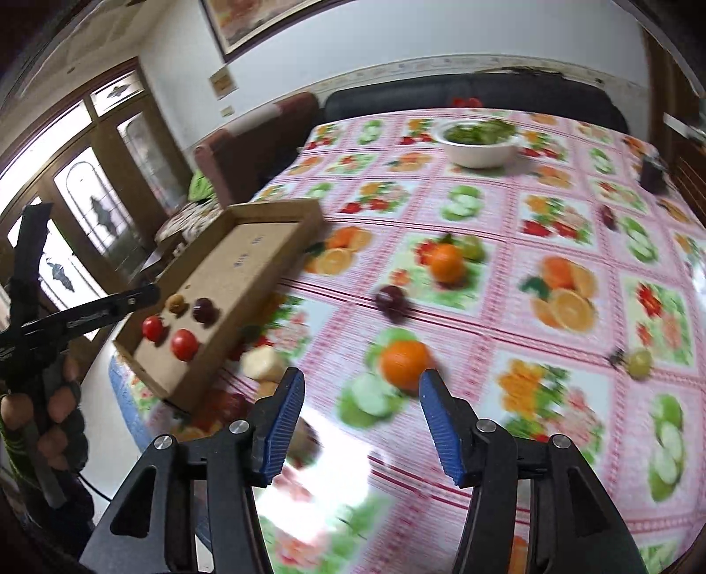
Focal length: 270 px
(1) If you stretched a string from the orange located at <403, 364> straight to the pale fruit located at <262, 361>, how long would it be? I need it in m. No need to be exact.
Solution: 0.11 m
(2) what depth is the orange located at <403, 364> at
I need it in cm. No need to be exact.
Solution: 17 cm
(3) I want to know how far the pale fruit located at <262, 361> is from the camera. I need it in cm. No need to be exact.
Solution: 20 cm
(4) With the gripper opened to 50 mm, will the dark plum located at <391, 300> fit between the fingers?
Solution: yes
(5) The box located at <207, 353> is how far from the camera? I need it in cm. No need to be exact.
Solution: 21 cm
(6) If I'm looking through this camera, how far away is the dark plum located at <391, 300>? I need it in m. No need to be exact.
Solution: 0.22 m
